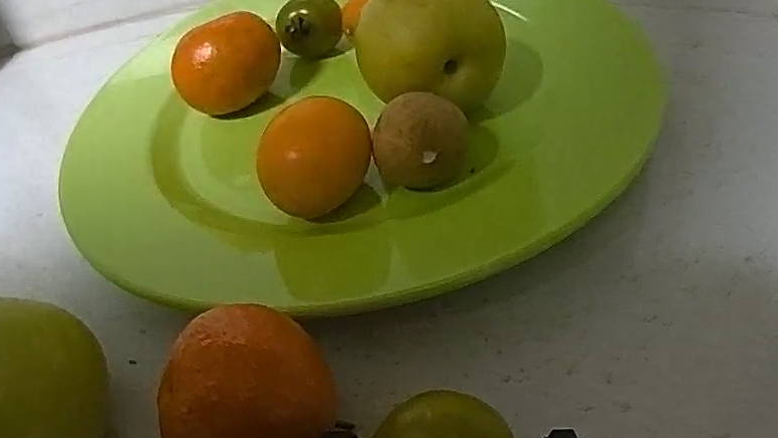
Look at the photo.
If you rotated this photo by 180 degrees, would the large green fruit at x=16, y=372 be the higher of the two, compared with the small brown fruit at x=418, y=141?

yes

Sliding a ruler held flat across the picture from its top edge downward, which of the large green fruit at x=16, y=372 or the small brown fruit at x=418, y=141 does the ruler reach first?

the small brown fruit

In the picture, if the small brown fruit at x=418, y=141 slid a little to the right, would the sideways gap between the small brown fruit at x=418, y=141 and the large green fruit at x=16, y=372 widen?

yes

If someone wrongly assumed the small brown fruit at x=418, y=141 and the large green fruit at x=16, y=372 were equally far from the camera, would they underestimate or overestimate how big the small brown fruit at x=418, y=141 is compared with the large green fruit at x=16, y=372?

underestimate

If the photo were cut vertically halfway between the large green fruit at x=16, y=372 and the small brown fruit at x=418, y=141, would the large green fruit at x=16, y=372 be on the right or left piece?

left

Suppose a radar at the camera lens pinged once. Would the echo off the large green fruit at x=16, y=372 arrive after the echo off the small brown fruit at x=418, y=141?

no

